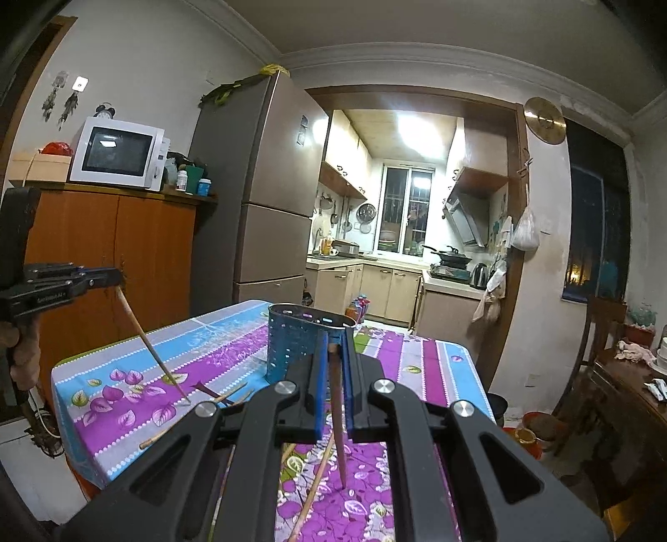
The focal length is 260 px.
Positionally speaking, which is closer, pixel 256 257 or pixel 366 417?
pixel 366 417

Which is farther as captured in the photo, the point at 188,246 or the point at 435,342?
the point at 188,246

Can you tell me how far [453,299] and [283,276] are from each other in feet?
3.755

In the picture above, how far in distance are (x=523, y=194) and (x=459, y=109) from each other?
75.5 centimetres

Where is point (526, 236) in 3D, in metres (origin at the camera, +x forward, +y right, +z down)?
(1.155, 1.098, -0.227)

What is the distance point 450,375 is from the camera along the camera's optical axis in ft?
1.766

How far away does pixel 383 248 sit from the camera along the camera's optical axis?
149.19 inches

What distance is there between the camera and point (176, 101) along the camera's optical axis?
1.000 meters

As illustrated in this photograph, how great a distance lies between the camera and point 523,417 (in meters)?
1.124

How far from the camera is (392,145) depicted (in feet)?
9.774

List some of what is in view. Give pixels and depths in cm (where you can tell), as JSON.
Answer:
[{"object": "cloth", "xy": [149, 415], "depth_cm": 26.0}, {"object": "fridge", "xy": [267, 200], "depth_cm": 111.4}, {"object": "microwave", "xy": [119, 154]}]

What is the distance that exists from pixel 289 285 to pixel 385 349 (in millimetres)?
867

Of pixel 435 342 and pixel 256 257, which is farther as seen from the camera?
pixel 256 257

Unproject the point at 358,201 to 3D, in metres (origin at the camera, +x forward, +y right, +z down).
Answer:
(3.704, 0.351, -1.100)

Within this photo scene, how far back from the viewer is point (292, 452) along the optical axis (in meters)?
0.276

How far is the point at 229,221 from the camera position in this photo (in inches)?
42.18

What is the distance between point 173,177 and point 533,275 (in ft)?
6.473

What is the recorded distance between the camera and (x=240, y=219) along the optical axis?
103.9 cm
